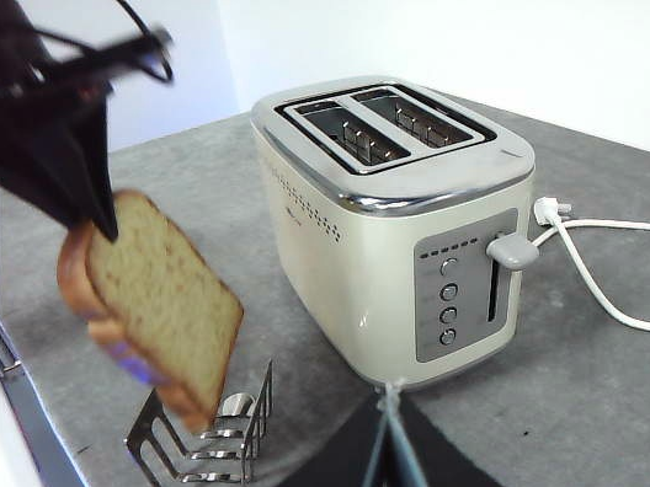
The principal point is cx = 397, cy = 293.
Give the position of the bread in the camera frame (x right, y up, z backward), in mm. -> (-139, -4, -314)
How far and in which direction is the button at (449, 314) from the gripper's fingertips? Give it as x, y, z in mm using camera axes x right, y up, z backward. -> (37, 11, -261)
Please state where the toaster is relative to the camera as three numbers (x, y, z) in mm, using axes x right, y up, z backward. -> (0, 63, -339)
